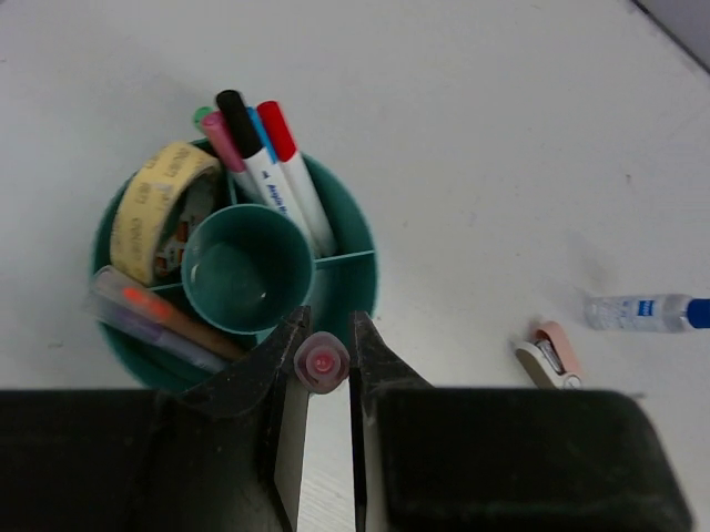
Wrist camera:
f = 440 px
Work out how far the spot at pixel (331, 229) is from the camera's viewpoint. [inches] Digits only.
11.4

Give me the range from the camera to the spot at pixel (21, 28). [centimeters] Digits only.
29.4

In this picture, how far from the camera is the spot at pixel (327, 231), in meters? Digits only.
0.284

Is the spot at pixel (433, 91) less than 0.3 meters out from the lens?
No

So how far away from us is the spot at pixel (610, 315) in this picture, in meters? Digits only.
0.383

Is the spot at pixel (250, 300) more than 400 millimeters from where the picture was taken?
No

